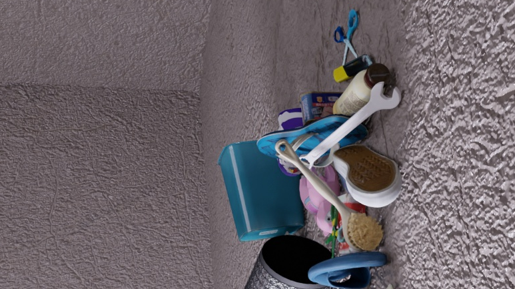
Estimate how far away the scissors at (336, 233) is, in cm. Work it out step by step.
Opposite edges: (339, 212), (332, 254)
Actual size across the view ≈ 7.9 cm
Size in pixels = sqrt((339 - 332)^2 + (254 - 212)^2) = 43 px
Focal length ≈ 610 px
Depth = focal length * actual size / size in pixels = 610 * 7.9 / 43 = 112.1 cm
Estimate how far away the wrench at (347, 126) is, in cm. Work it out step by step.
Opposite edges: (300, 157), (398, 87)
Actual size across the view ≈ 20.7 cm
Size in pixels = sqrt((398 - 300)^2 + (157 - 87)^2) = 120 px
Depth = focal length * actual size / size in pixels = 610 * 20.7 / 120 = 105.2 cm
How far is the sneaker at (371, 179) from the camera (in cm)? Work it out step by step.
Opposite edges: (334, 167), (399, 167)
Actual size across the view ≈ 10.8 cm
Size in pixels = 399 - 334 = 65 px
Depth = focal length * actual size / size in pixels = 610 * 10.8 / 65 = 101.4 cm
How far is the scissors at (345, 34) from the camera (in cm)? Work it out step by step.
Opposite edges: (354, 9), (344, 64)
Actual size across the view ≈ 11.0 cm
Size in pixels = sqrt((354 - 344)^2 + (64 - 9)^2) = 56 px
Depth = focal length * actual size / size in pixels = 610 * 11.0 / 56 = 119.8 cm
